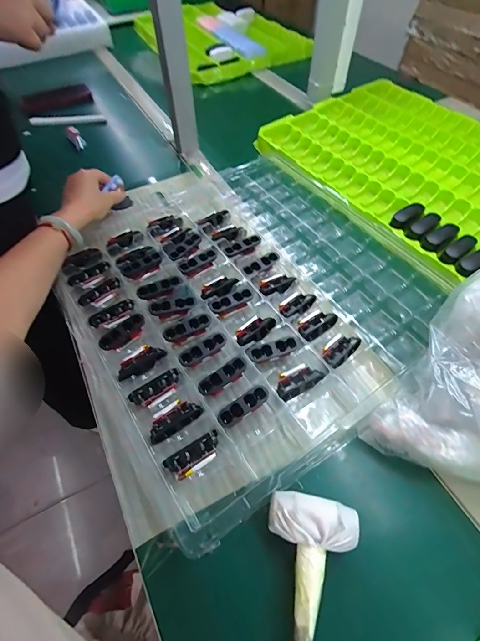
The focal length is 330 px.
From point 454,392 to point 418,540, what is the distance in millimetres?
169

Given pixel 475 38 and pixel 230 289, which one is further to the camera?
pixel 475 38

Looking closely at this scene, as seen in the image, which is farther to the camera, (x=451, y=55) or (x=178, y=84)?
(x=451, y=55)

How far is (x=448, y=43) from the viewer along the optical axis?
1.03 m

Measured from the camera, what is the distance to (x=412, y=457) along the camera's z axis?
1.052 feet

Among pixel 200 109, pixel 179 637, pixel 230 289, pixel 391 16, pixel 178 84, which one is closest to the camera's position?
pixel 179 637

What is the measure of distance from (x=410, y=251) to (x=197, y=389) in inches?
14.95

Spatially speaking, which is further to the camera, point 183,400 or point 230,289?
point 230,289

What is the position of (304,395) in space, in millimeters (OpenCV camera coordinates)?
(75, 87, 379)

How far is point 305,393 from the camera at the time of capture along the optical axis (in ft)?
1.24

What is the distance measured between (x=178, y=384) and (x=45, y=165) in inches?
25.28

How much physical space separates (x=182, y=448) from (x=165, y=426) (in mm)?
32

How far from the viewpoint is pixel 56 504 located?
1.00 m

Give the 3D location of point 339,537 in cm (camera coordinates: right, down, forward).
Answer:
(8.7, 19.1, 28.7)

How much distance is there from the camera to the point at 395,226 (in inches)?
20.88

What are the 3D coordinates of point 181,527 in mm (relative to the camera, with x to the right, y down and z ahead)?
(-57, 200, 316)

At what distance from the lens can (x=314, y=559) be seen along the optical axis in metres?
0.28

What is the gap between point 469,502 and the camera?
13.57 inches

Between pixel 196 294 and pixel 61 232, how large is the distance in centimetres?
20.1

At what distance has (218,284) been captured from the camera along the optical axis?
18.35 inches

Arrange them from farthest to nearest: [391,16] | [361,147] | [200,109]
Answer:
1. [391,16]
2. [200,109]
3. [361,147]

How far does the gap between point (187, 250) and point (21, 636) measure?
0.43m

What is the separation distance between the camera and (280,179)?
0.62 meters
